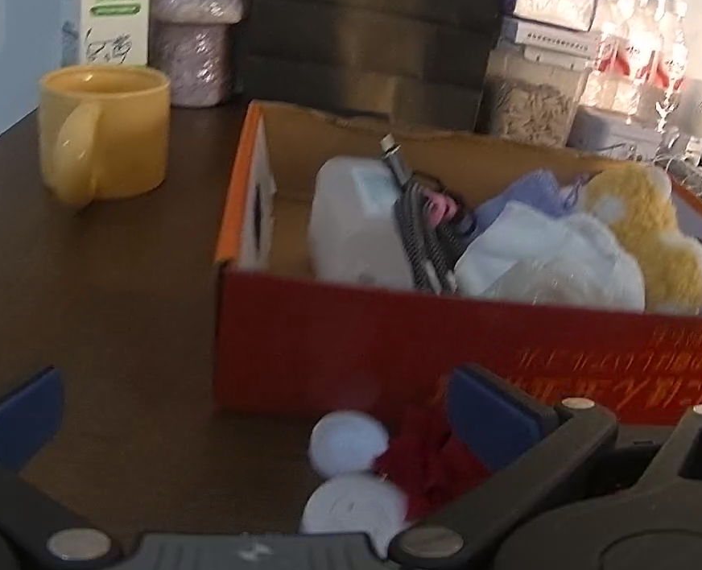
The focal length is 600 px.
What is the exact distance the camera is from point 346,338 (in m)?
0.222

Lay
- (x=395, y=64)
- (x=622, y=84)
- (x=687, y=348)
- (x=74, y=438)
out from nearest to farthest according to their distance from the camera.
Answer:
(x=74, y=438)
(x=687, y=348)
(x=395, y=64)
(x=622, y=84)

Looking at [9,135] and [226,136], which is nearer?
[9,135]

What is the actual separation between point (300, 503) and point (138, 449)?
0.066 metres

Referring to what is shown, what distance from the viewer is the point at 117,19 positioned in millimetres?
502

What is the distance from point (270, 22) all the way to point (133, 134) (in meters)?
0.269

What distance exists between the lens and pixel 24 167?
1.350ft

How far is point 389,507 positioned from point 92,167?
26.5 centimetres

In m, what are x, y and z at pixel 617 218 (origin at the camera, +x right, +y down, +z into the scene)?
(0.147, -0.033, 0.306)

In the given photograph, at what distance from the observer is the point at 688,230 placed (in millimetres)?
400

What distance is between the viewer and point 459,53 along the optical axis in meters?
0.601

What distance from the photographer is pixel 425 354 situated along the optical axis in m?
0.230

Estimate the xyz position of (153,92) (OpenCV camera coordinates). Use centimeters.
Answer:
(-13.2, -13.0, 37.6)

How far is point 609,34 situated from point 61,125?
2.189 ft

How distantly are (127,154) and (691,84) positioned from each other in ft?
2.455

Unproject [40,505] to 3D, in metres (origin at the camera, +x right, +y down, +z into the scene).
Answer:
(-0.037, 0.028, 0.063)

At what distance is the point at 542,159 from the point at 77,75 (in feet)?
1.187

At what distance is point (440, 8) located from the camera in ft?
1.892

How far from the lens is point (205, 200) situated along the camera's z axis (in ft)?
1.365

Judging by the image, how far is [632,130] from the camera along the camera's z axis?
25.44 inches

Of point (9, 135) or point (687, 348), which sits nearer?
point (687, 348)

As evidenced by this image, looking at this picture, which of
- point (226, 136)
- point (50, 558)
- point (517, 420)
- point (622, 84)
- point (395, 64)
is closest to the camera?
point (50, 558)

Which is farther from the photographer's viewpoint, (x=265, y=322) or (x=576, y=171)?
(x=576, y=171)
